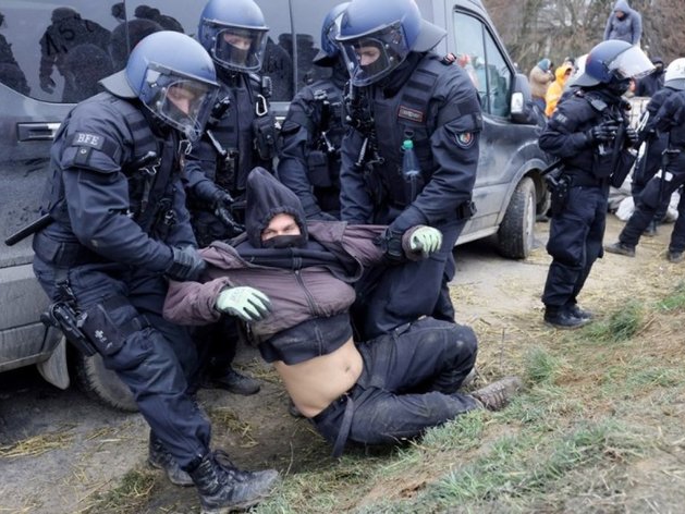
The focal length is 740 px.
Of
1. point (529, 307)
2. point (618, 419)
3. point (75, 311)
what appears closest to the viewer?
point (618, 419)

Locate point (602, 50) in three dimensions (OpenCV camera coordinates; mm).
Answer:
(1646, -1305, 4686)

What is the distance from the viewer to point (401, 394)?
3.40 metres

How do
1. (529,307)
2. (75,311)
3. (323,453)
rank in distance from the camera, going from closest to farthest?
(75,311), (323,453), (529,307)

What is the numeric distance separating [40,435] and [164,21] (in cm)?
226

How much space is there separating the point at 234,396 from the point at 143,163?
1.75 m

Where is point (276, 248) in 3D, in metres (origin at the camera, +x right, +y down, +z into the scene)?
(-0.28, -0.03, 3.14)

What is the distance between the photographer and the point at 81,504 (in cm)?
334

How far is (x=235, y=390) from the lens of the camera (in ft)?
14.3

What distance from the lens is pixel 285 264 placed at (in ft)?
10.3

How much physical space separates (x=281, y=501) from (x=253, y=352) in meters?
2.04

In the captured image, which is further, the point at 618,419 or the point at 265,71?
the point at 265,71

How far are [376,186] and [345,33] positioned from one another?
84cm

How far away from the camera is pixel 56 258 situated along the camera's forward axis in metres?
3.05

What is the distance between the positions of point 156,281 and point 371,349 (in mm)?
1028

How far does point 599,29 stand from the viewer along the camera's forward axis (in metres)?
25.1

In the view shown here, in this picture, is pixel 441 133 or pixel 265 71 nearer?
pixel 441 133

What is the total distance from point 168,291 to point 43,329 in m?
0.70

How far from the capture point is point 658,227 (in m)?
8.88

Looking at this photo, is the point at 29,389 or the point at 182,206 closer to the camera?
the point at 182,206

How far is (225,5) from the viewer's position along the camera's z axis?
379cm

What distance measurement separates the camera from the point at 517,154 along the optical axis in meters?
6.48

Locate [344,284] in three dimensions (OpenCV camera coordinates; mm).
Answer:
(10, 121, 3229)
